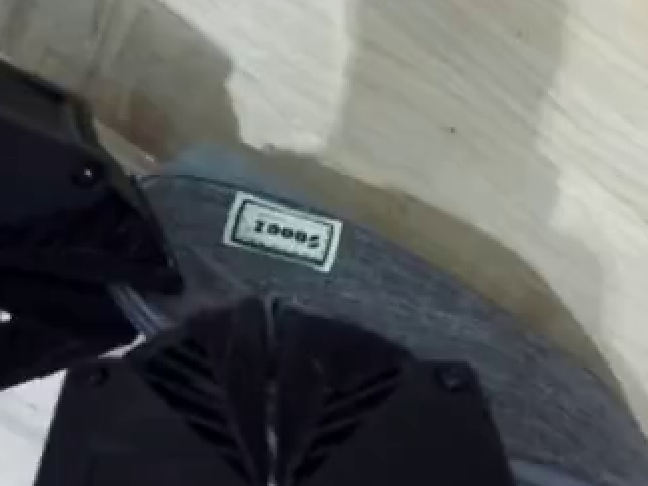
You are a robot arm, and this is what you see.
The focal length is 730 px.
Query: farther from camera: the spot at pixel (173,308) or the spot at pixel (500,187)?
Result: The spot at pixel (500,187) is farther.
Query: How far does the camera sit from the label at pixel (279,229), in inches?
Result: Roughly 9.4 inches from the viewpoint.
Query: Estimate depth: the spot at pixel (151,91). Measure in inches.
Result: Around 10.5 inches.
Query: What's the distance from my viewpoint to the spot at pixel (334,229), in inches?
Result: That's 9.6 inches.
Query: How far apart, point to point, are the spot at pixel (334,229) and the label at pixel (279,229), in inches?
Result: It comes to 0.7 inches.
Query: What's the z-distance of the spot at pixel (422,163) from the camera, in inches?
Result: Its depth is about 10.6 inches.
